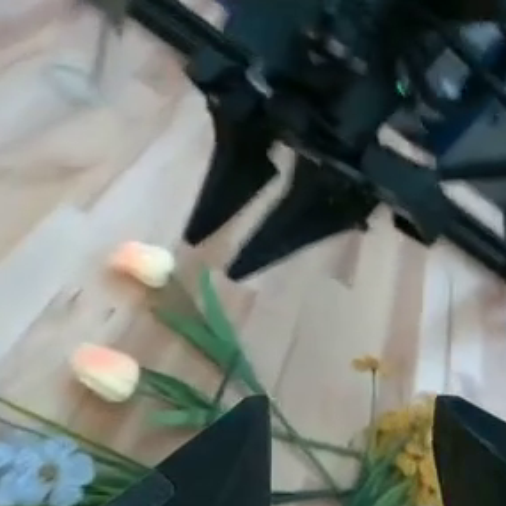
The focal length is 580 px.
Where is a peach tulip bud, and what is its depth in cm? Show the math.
Location: (107, 370)
Edges: (71, 365), (136, 381)
Size in pixels = √((136 - 71)² + (381 - 365)²) = 67 px
Actual size ≈ 4.1 cm
Depth = focal length · actual size / size in pixels = 580 · 4.1 / 67 = 35.5 cm
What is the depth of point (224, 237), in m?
0.541
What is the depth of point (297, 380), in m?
0.487
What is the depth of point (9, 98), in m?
0.493
